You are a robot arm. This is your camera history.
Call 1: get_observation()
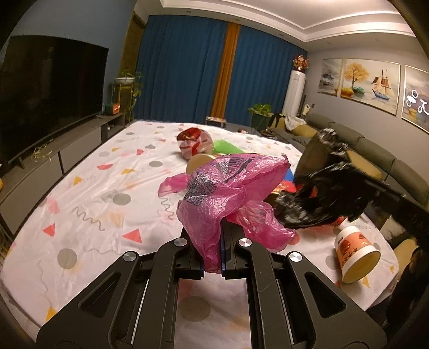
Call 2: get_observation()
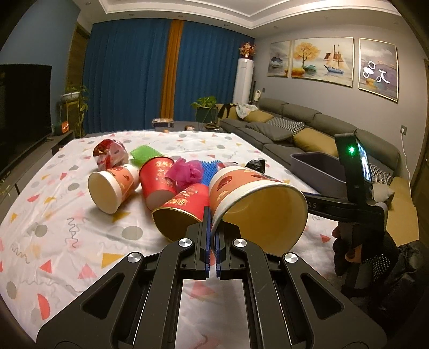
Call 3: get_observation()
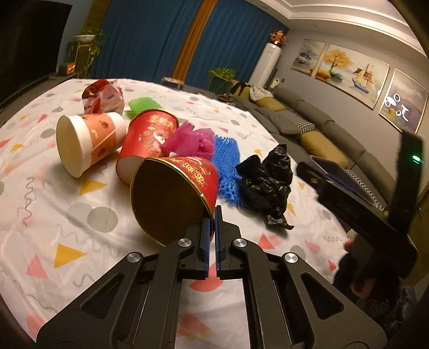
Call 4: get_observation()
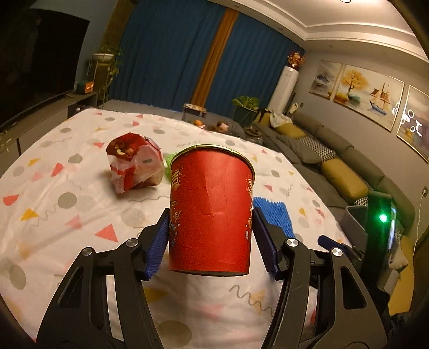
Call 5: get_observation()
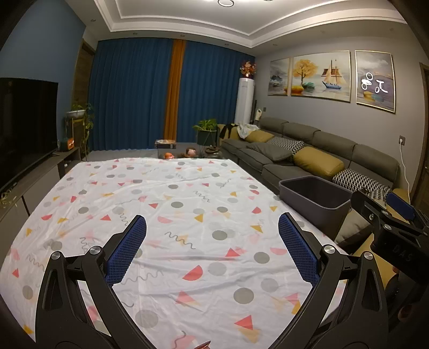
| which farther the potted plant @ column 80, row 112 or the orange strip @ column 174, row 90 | the orange strip |
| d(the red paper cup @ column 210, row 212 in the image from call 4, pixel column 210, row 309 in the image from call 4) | 0.12 m |
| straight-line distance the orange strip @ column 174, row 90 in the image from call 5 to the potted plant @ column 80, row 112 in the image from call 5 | 1.93 m |
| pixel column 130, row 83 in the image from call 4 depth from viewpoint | 2.47 m |
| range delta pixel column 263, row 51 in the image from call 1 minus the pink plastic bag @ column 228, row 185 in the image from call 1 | 2.59 m |
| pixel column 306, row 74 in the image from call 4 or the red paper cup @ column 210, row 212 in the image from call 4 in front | the red paper cup @ column 210, row 212 in the image from call 4 |
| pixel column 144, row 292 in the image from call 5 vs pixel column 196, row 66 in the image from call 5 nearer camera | pixel column 144, row 292 in the image from call 5 |
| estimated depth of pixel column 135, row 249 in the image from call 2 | 0.18 m |
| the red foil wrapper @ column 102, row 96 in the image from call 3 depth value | 0.20 m |
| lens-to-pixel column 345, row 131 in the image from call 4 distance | 1.77 m |
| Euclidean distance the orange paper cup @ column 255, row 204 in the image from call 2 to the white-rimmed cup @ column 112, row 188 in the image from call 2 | 0.19 m |
